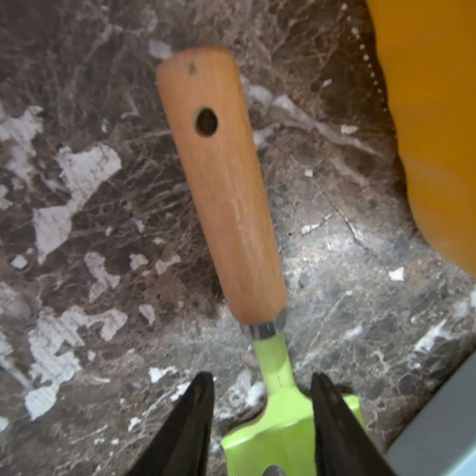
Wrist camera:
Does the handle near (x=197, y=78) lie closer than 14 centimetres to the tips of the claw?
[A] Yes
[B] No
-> [A]
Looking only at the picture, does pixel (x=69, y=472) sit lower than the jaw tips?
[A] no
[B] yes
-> [B]
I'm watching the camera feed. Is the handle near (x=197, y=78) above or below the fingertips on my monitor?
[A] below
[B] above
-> [B]
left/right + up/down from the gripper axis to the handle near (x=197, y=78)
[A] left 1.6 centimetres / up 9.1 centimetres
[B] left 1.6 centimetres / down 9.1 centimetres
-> [A]
